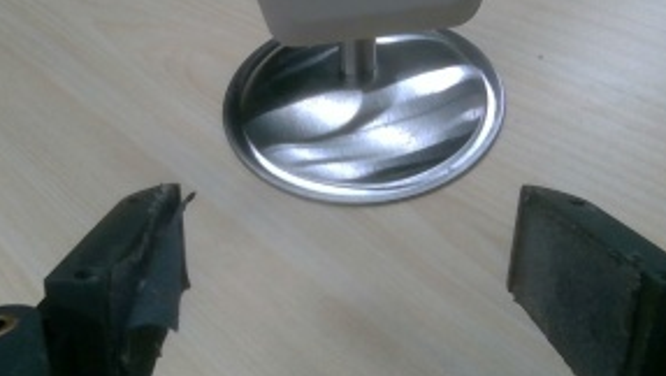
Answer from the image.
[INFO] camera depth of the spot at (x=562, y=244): 0.087 metres.
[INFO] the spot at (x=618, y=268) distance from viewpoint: 0.074 metres.
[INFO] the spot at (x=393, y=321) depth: 0.199 metres.
